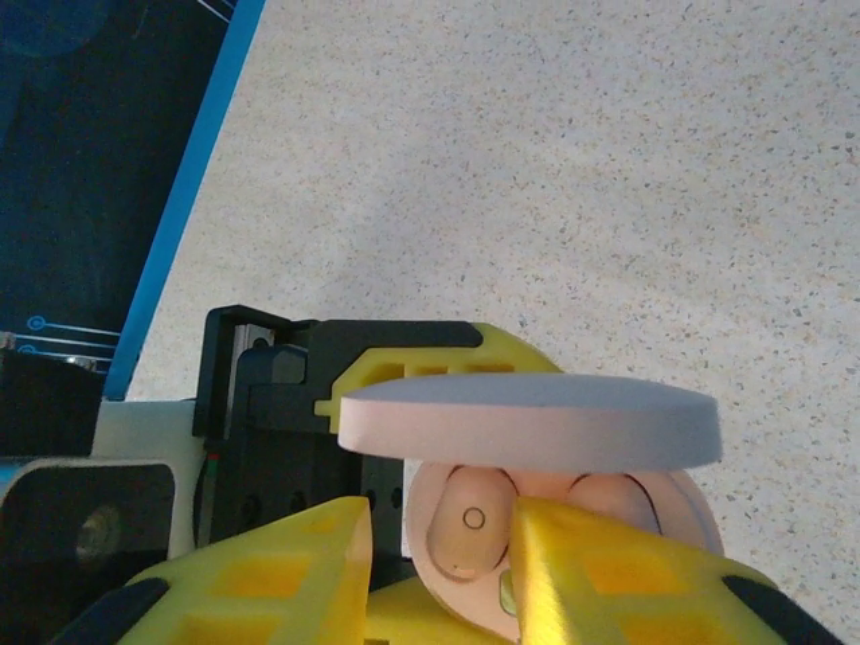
in-plane offset from the gripper axis to the pink earbud at (472, 518) - 6 millimetres right, then 1 millimetre up
